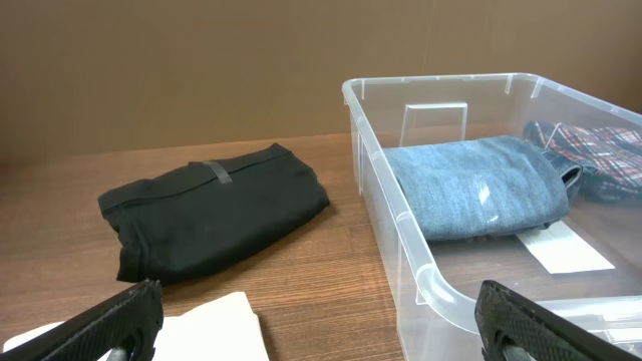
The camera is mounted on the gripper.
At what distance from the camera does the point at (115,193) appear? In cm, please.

Roughly 36.0 centimeters.

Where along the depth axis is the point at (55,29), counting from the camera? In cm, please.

Roughly 48.2 centimeters.

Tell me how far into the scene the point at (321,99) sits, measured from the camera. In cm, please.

Roughly 59.1 centimeters.

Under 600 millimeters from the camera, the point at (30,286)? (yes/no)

Yes.

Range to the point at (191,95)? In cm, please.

Roughly 56.0 centimeters.

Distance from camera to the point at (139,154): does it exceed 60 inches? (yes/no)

No.

